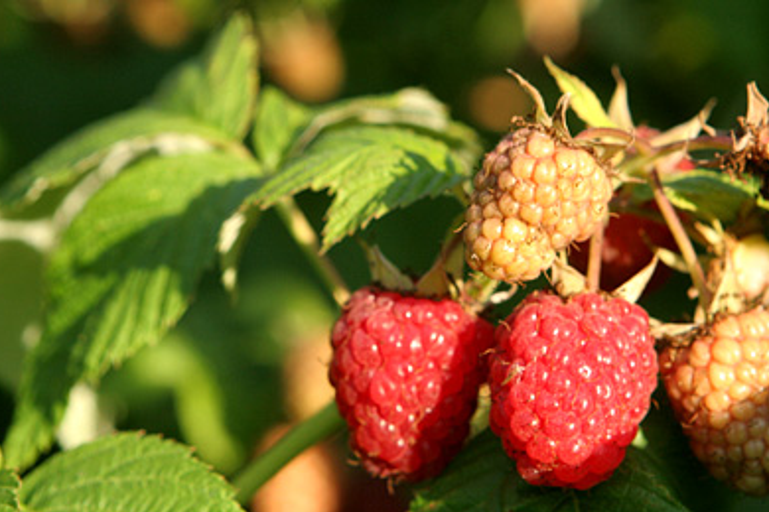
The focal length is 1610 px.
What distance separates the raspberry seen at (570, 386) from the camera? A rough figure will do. Close to 17cm.
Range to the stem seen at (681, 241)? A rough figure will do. 18cm.
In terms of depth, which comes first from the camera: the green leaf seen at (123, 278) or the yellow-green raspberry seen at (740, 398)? It looks like the yellow-green raspberry is nearer.
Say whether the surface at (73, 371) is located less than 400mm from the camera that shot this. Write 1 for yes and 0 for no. 1
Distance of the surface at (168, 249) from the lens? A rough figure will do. Roughly 22cm.
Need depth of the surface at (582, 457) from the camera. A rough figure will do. I'd say 17cm.
